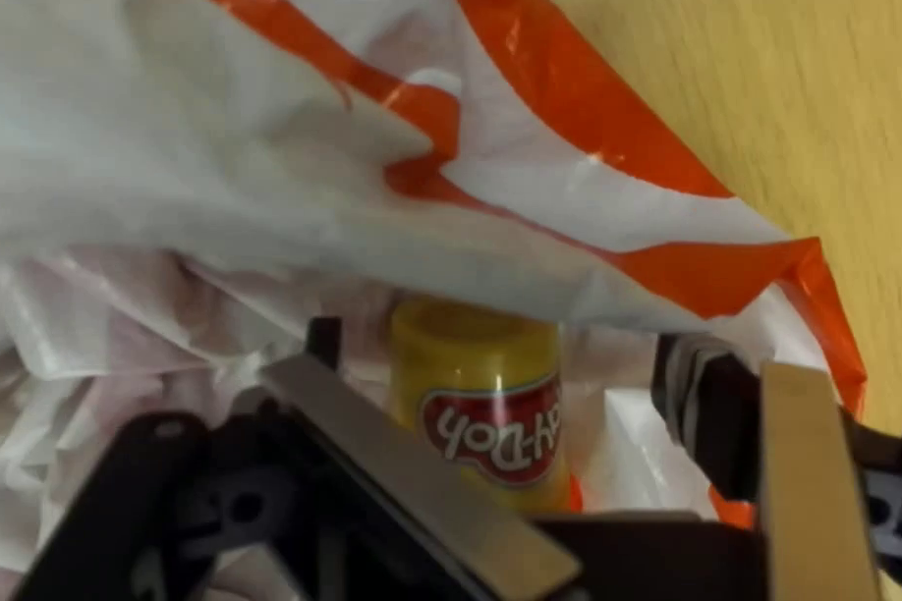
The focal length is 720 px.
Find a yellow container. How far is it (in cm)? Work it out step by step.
Pixel: (478, 401)
Edges: (390, 405), (561, 405)
Size in the image = 561 - 390 = 171 px
True size ≈ 3.8 cm
Depth = focal length · true size / size in the image = 720 · 3.8 / 171 = 16.0 cm
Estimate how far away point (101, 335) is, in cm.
14.6
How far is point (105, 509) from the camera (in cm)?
9.0
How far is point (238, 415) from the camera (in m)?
0.121
